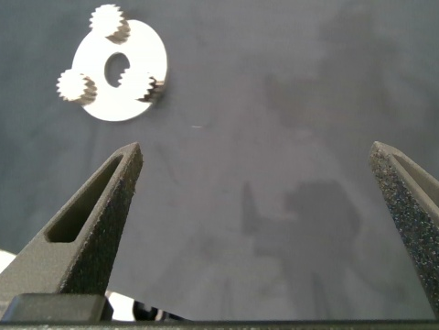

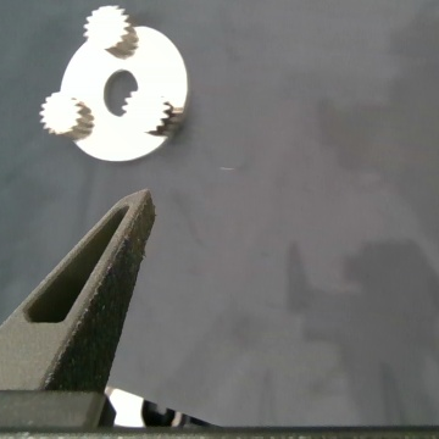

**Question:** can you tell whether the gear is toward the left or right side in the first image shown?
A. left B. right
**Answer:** A

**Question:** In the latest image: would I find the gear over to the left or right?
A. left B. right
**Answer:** A

